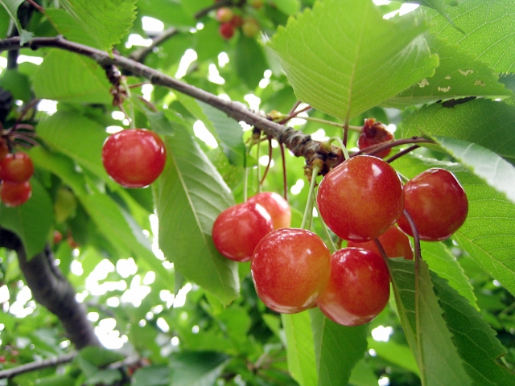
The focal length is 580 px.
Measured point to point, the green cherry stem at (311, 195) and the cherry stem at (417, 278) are 36 mm apart.
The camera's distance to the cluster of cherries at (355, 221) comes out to 143 mm.
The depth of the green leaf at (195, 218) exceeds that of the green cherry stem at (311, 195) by 40 mm.
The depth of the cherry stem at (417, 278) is 150 mm.
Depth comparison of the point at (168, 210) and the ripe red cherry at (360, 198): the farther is the point at (168, 210).
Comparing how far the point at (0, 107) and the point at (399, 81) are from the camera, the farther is the point at (0, 107).
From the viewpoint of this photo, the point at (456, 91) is 157 mm away.
